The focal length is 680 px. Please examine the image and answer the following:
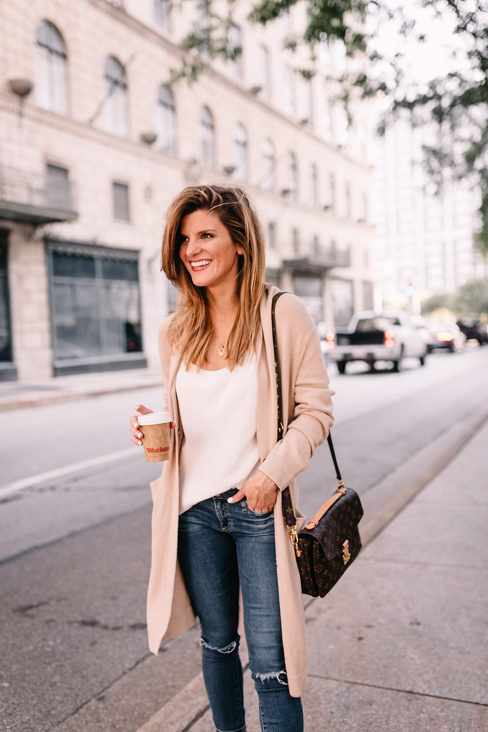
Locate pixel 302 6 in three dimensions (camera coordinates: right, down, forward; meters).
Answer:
(3.06, -18.90, 35.75)

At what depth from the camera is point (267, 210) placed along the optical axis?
34344mm

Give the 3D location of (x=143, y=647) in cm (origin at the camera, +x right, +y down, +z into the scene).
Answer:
(-49, 137, 331)

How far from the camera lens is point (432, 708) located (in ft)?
8.39

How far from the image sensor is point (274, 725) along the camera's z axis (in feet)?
6.35

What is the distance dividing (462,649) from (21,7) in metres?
21.9

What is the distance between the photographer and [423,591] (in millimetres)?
3672

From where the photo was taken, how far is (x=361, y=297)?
150ft

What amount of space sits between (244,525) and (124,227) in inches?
902

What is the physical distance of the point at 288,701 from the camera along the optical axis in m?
1.95

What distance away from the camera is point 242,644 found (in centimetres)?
323

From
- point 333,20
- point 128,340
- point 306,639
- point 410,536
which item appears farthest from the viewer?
point 128,340

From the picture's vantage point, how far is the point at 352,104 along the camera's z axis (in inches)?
406

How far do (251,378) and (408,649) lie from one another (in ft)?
5.70

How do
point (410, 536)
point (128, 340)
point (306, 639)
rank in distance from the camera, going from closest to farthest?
1. point (306, 639)
2. point (410, 536)
3. point (128, 340)

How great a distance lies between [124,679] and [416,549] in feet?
6.90

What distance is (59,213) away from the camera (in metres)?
19.6

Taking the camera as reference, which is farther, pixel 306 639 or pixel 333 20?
pixel 333 20

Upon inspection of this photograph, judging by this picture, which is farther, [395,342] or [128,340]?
[128,340]

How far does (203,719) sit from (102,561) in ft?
6.82

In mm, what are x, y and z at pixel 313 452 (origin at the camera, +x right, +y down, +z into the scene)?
(208, 260, 2035)

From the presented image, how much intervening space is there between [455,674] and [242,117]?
32097 millimetres

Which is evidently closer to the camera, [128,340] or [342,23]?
[342,23]
